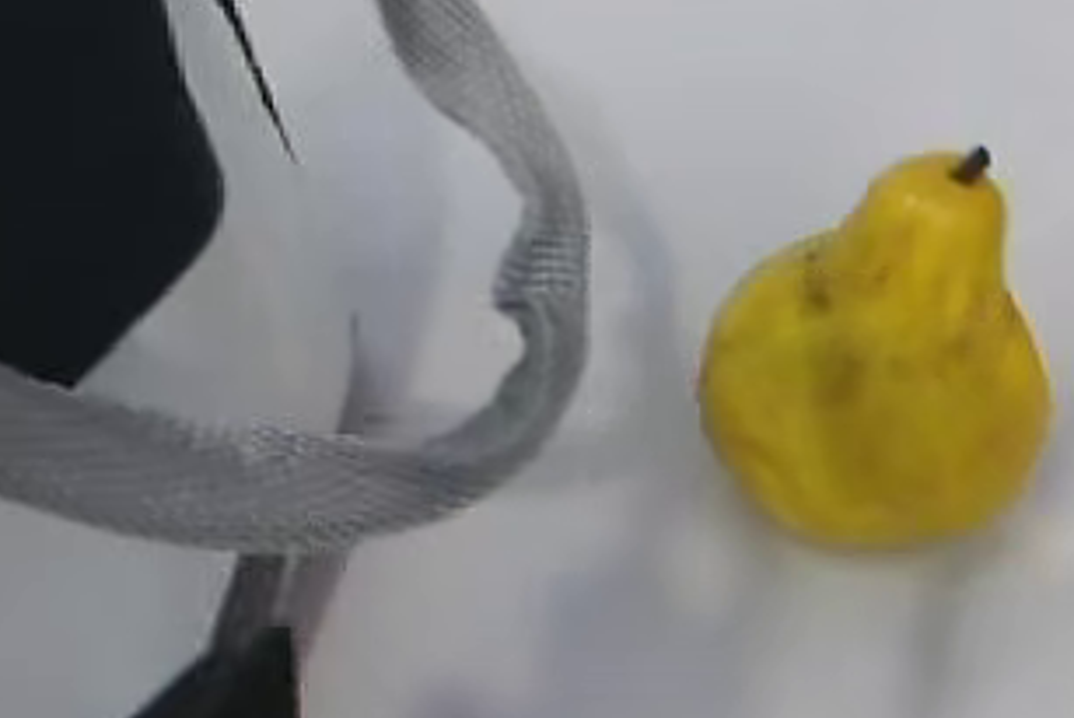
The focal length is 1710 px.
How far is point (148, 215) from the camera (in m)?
0.261
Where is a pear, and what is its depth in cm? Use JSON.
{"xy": [883, 362], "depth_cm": 33.7}
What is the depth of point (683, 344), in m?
0.424
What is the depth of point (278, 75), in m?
0.515
